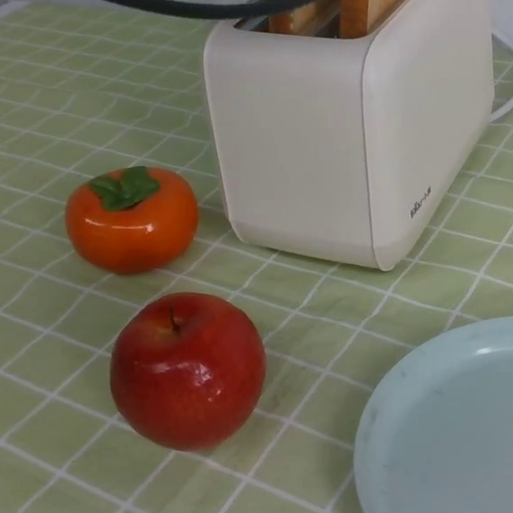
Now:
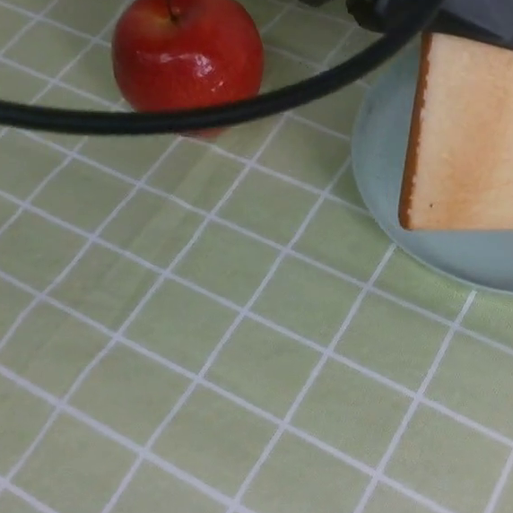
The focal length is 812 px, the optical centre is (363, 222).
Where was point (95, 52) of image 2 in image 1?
[97, 364]
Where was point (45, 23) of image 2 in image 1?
[52, 337]
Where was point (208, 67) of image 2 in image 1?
[206, 376]
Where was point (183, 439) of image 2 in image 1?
out of view
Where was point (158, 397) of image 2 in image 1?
out of view
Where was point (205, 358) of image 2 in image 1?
out of view
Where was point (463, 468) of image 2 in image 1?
out of view
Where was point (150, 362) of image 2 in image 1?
out of view
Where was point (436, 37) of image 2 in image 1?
moved
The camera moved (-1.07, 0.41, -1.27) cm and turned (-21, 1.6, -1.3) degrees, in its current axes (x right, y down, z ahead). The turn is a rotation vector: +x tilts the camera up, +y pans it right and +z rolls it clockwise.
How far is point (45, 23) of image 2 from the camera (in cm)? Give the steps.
Match in image 1: (52, 337)
Lens distortion: small
Without the rotation = (52, 337) rotated by (21, -1.6, 1.3) degrees = (21, 27)
Disparity in x = 21 - 45 = -24 px
Pixels from centre = 21 - 363 = -342 px
Depth = (focal length * move right - pixels from centre * move ahead) / disparity = (812 * (-1.07) - (-342) * (-1.27)) / (-24) = (-868.84 - 434.34) / (-24) = -1303.18 / (-24) = 54.3 cm
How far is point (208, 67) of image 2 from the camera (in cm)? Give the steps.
Match in image 1: (206, 376)
Lens distortion: small
Without the rotation = (206, 376) rotated by (21, -1.6, 1.3) degrees = (182, 71)
Disparity in x = 182 - 208 = -26 px
Pixels from centre = 182 - 363 = -181 px
Depth = (focal length * move right - pixels from centre * move ahead) / disparity = (812 * (-1.07) - (-181) * (-1.27)) / (-26) = (-868.84 - 229.87) / (-26) = -1098.71 / (-26) = 42.3 cm
